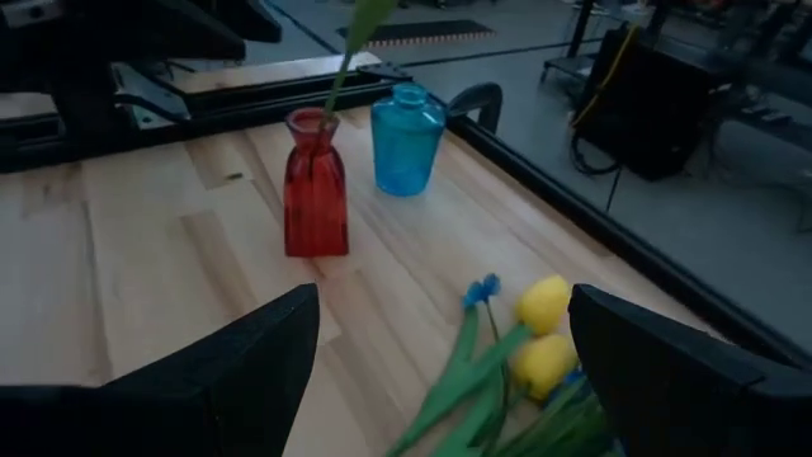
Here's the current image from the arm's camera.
Prompt: On which side, left or right, of the fingers is the red vase at pixel (315, 184)?
Response: I'd say left.

Prompt: In the approach direction, what's the distance between the fingertips and the red vase at pixel (315, 184)? (in cm)
Response: I'd say 20.0 cm.

